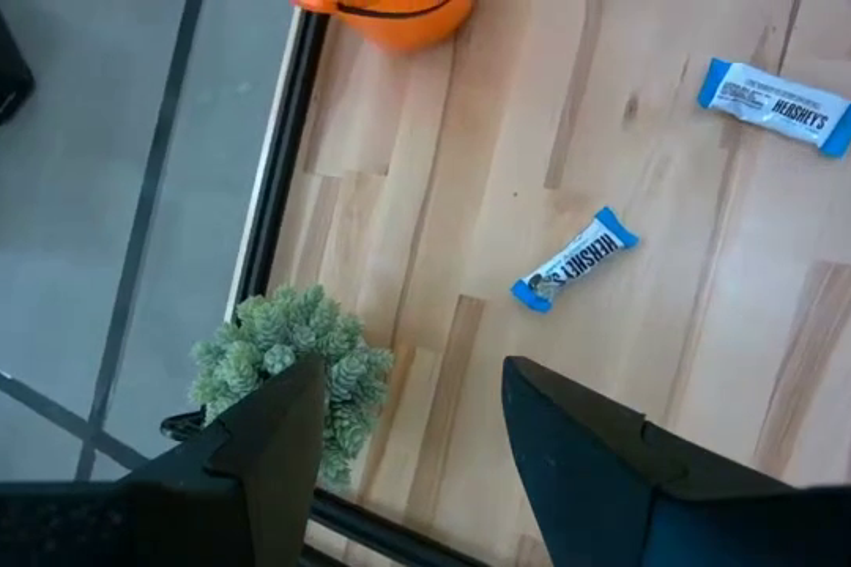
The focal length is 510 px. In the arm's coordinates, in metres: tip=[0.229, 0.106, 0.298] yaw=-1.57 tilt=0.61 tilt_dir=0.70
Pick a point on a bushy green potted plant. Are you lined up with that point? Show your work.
Bushy green potted plant: at (292, 325)
Where the gripper would land, going straight down: (549, 350)
Gap right in the image ≈ -0.165 m
Gap up in the image ≈ 0.020 m
Image right, in the arm's axes = (cos(yaw), sin(yaw)) = (cos(-1.57), sin(-1.57)) = (0.001, -1.000)
Image up, in the arm's axes = (-sin(yaw), cos(yaw)) = (1.000, 0.001)
Move = gap right * image right + gap up * image up = -0.165 * (0.001, -1.000) + 0.020 * (1.000, 0.001) = (0.020, 0.165) m
New position = tip + move = (0.229, 0.106) + (0.020, 0.165) = (0.249, 0.271) m
Length of the move = sqrt(0.020^2 + 0.165^2) = 0.166 m
Lined up (within 0.02 m)? 0.166 >= 0.02, so no
